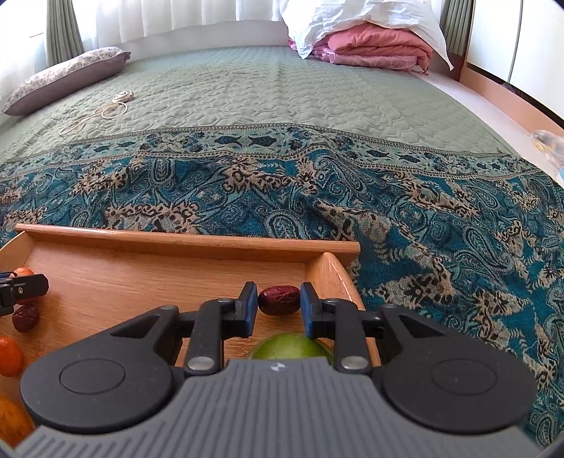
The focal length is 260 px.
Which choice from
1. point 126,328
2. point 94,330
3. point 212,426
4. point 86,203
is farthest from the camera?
point 86,203

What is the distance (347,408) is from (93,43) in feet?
6.085

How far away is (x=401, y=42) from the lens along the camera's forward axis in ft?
2.539

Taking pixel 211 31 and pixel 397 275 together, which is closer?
pixel 397 275

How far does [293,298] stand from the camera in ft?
0.442

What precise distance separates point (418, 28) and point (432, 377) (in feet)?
4.032

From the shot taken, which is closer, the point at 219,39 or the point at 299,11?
the point at 299,11

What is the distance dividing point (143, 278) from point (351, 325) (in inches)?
6.88

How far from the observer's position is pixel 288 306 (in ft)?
0.442

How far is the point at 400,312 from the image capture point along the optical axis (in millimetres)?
83

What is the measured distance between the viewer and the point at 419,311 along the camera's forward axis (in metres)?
0.184

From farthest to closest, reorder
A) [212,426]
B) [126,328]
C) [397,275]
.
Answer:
1. [397,275]
2. [126,328]
3. [212,426]

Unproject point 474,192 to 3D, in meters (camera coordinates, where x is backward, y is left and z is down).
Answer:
(-0.306, -0.284, -0.048)

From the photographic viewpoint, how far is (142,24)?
968mm

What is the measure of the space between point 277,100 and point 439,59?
3.712ft

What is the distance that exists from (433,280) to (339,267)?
0.289ft

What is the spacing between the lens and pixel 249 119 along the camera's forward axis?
42.7 cm

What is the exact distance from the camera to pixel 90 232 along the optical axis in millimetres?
198

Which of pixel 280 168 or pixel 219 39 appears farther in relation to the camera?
pixel 219 39

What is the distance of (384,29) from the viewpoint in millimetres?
781

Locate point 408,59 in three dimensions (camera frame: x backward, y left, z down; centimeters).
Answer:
(-85.5, -54.4, -70.4)

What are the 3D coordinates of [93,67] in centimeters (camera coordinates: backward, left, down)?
(-75.6, 79.9, -67.8)

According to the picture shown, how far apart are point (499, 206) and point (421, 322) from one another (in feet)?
1.118
